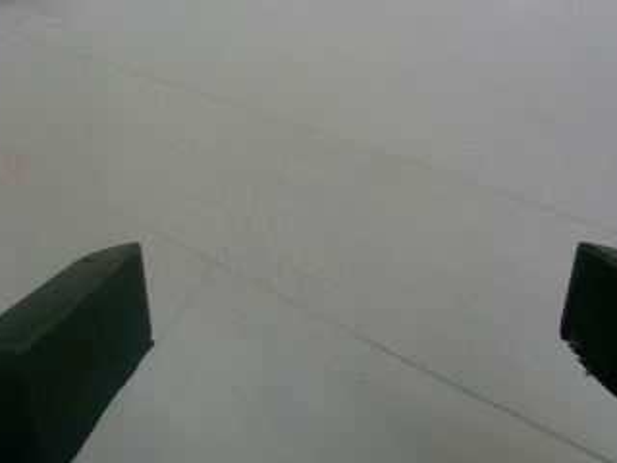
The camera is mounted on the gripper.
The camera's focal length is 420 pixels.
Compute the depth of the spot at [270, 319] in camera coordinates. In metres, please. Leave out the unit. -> 0.185
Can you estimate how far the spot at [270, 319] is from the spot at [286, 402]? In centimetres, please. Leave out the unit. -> 3.5
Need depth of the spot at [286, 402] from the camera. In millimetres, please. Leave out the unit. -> 167
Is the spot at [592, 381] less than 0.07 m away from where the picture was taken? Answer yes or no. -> No
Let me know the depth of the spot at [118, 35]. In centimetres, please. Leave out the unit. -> 31.0
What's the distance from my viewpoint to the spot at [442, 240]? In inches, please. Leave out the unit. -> 7.6
